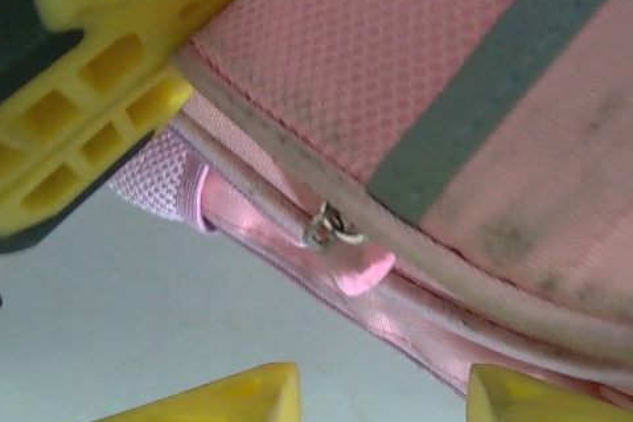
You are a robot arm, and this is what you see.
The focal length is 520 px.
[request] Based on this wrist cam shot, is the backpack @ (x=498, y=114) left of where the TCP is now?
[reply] nope
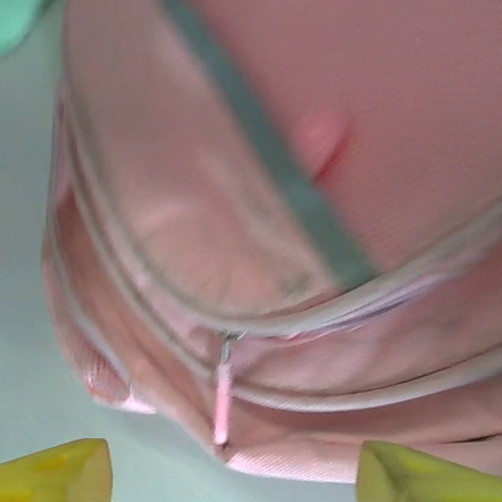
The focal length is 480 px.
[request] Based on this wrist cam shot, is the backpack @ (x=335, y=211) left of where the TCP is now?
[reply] nope
